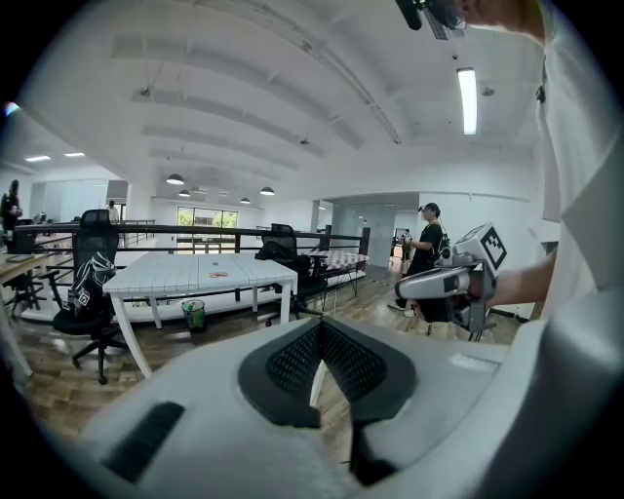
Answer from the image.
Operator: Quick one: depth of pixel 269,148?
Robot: Roughly 4.12 m.
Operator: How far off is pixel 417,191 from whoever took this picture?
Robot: Roughly 2.66 m.
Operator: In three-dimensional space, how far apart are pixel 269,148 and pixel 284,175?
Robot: Roughly 1.86 m.
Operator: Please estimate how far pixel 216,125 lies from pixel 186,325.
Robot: Roughly 4.48 m.
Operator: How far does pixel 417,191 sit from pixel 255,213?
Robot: Roughly 5.92 m.
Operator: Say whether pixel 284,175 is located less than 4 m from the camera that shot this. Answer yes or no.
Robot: No.
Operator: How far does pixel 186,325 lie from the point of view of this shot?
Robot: Roughly 1.11 m.
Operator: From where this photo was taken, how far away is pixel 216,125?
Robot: Roughly 2.73 m.
